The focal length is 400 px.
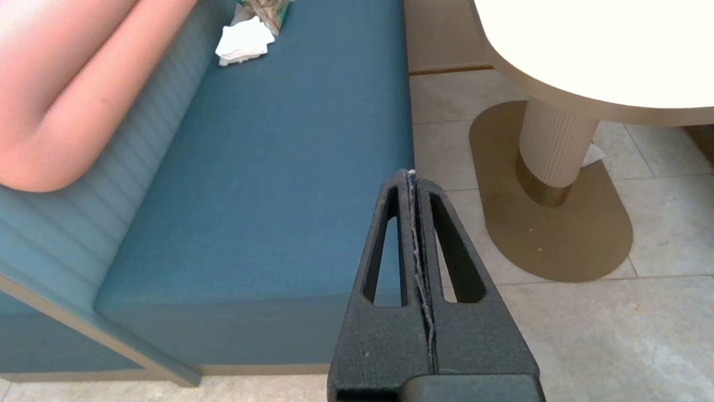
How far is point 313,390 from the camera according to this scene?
2.975ft

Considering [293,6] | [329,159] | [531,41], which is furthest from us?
[293,6]

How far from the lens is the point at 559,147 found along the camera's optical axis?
100.0 centimetres

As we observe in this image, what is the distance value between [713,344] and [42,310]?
4.359ft

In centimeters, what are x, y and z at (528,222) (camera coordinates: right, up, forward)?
(49.0, -6.1, 113.9)

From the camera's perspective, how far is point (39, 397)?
101.7cm

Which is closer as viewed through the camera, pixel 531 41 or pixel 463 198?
pixel 531 41

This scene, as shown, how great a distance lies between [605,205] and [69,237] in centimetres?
125.8

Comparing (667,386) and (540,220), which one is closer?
(667,386)

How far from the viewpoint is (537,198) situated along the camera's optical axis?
116.6 cm

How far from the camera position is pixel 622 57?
0.38 meters

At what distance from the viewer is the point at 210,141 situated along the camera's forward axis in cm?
86.5

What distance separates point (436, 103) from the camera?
1.54 metres

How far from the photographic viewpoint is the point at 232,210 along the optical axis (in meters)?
0.72

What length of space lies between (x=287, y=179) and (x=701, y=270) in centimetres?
106.1

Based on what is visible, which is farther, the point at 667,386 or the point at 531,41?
the point at 667,386

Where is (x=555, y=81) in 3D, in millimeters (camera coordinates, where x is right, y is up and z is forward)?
(184, 111, 367)

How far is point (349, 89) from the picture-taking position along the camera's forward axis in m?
0.90

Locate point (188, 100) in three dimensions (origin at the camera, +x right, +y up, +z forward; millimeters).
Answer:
(-404, 241, 977)

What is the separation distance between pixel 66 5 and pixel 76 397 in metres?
0.90

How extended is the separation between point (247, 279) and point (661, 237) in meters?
1.09

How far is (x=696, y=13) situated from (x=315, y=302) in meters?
0.58

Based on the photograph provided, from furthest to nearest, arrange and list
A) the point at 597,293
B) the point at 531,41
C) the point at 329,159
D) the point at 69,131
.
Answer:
the point at 597,293 → the point at 329,159 → the point at 69,131 → the point at 531,41
